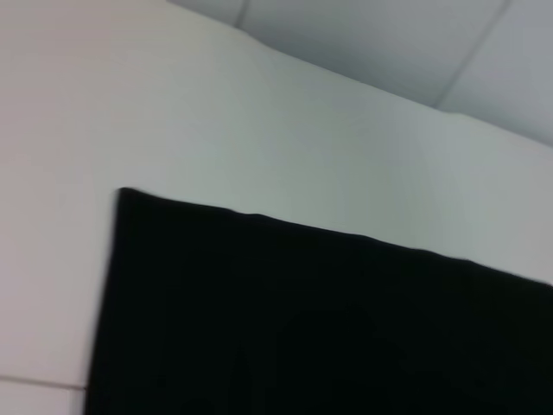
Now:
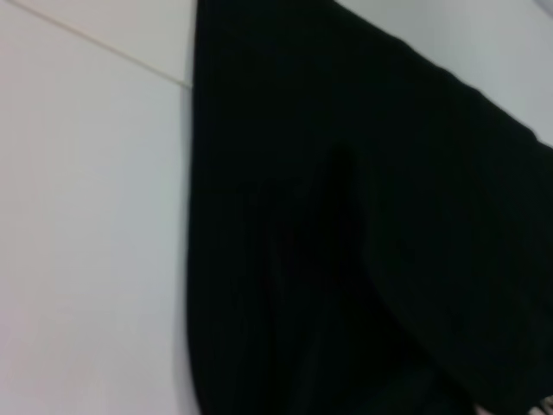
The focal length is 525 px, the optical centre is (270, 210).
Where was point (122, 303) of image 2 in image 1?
out of view
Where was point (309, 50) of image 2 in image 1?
[244, 284]
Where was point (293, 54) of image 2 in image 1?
[223, 295]
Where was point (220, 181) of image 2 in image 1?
out of view
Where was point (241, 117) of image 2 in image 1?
[151, 401]
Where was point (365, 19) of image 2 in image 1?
[312, 225]
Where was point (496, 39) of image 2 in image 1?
[478, 192]
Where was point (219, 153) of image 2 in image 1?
out of view
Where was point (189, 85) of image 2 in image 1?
[85, 382]
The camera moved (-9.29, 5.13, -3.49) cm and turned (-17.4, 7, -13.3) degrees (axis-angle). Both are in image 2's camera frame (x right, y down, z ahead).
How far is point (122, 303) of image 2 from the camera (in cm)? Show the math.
Match in image 1: out of view, so can't triangulate
Estimated depth ≈ 22.7 cm
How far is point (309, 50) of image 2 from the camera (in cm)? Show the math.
Match in image 1: (244, 284)
Lens distortion: small
Without the rotation = (244, 284) rotated by (17.4, -7, 13.3) degrees = (181, 109)
Parallax in x = 181 − 309 = -128 px
Pixels from centre = 181 − 270 = -89 px
Depth = (focal length × move right − pixels from centre × move ahead) / parallax = (525 × (-9.29) − (-89) × (-3.49)) / (-128) = (-4877.25 − 310.61) / (-128) = -5187.86 / (-128) = 40.5 cm
